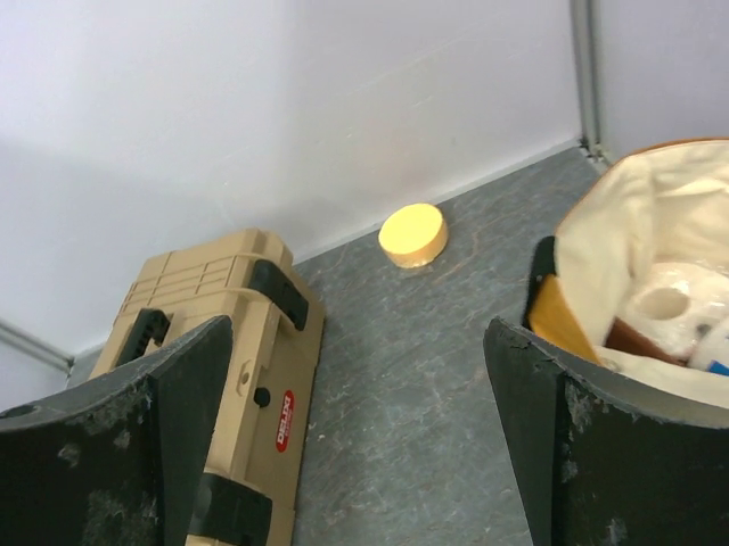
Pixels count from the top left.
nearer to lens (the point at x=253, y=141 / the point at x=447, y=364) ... the point at x=447, y=364
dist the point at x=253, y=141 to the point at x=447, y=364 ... 44.9cm
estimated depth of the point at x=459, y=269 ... 68.2cm
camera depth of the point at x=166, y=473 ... 10.1cm
